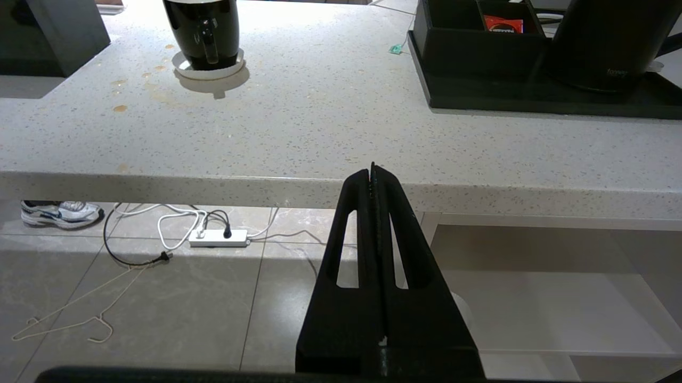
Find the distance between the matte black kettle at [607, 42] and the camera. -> Along the camera's viewing axis, the matte black kettle at [607, 42] is 44.7 cm out.
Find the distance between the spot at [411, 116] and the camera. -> Along the camera's viewing axis, the spot at [411, 116] is 38.8 cm out.
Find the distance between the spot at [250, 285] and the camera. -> Along the camera's viewing axis, the spot at [250, 285] is 117.4 cm out.
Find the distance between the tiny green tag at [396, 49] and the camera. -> Along the camera's viewing axis, the tiny green tag at [396, 49] is 52.2 cm out.
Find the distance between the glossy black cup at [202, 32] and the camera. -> Along the camera's viewing axis, the glossy black cup at [202, 32] is 42.6 cm out.
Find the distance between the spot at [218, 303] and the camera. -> Along the camera's viewing axis, the spot at [218, 303] is 112.4 cm out.
